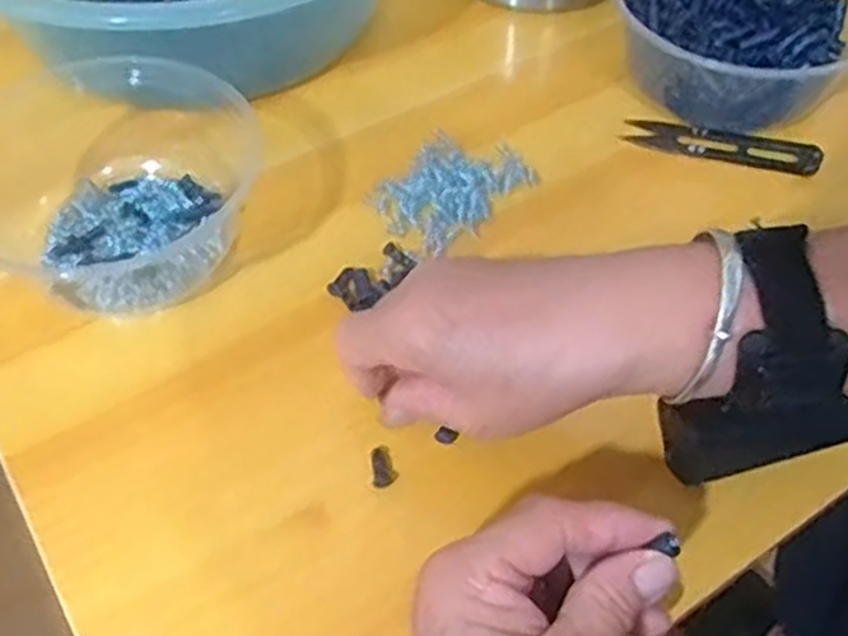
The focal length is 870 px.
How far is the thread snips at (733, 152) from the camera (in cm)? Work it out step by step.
Edges: (621, 135), (819, 168)
Real size ≈ 10.7 cm
Size in the image = √((819 - 621)² + (168 - 135)²) = 201 px
Distance from the camera = focal length · real size / size in the image = 870 · 10.7 / 201 = 46.3 cm
